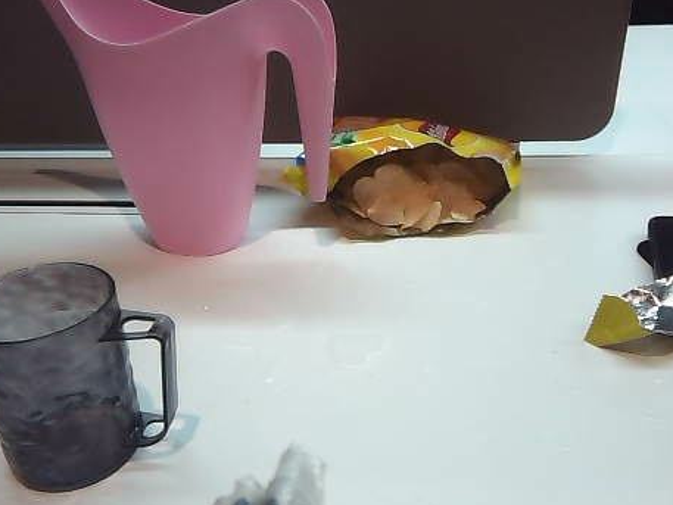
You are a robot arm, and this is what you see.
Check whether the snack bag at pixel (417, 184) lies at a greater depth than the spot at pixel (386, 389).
yes
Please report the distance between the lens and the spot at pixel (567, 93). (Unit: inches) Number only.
27.6
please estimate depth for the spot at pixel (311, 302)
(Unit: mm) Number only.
502
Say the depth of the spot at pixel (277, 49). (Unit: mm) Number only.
487
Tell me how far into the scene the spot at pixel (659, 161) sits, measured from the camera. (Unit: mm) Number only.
725
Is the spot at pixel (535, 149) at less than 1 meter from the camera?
yes
